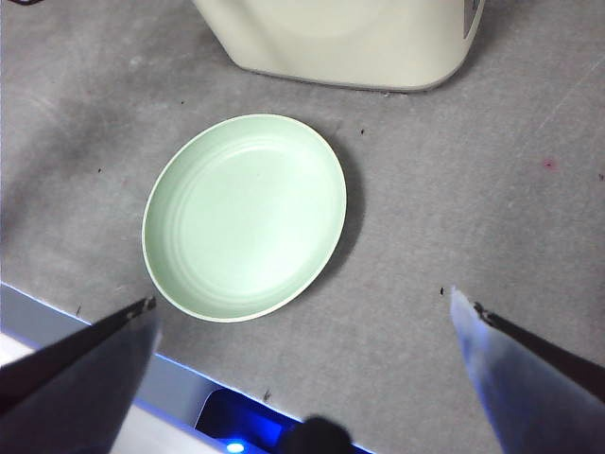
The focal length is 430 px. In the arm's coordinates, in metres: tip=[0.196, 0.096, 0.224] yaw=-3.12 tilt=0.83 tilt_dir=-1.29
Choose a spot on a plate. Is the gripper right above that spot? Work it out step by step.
Plate: at (244, 217)
Spot straight below the gripper: (383, 372)
Offset right in the image ≈ -0.120 m
Offset up in the image ≈ 0.139 m
Image right, in the arm's axes = (cos(yaw), sin(yaw)) = (cos(-3.12), sin(-3.12)) = (-1.000, -0.022)
Image up, in the arm's axes = (-sin(yaw), cos(yaw)) = (0.022, -1.000)
Move = offset right × image right + offset up × image up = -0.120 × (-1.000, -0.022) + 0.139 × (0.022, -1.000) = (0.123, -0.136) m
Goal = tip + move = (0.196, 0.096) + (0.123, -0.136) = (0.319, -0.040) m
Length of the move = √(0.123² + (-0.136)²) = 0.183 m
Lined up (within 0.02 m)? 0.183 ≥ 0.02, so no
